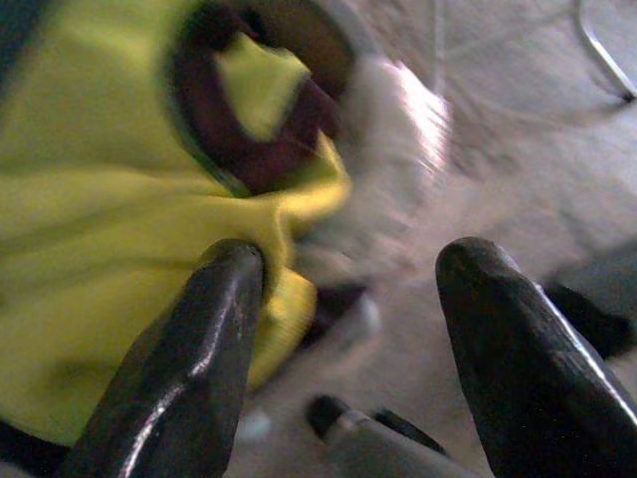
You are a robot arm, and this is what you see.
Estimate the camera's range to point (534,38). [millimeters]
1003 millimeters
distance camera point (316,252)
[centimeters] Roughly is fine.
15 centimeters
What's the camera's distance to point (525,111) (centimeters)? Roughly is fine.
93 centimeters
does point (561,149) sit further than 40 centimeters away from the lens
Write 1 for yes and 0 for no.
1
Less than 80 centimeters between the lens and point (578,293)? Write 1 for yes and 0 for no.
1
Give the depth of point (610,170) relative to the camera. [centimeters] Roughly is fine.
88 centimeters
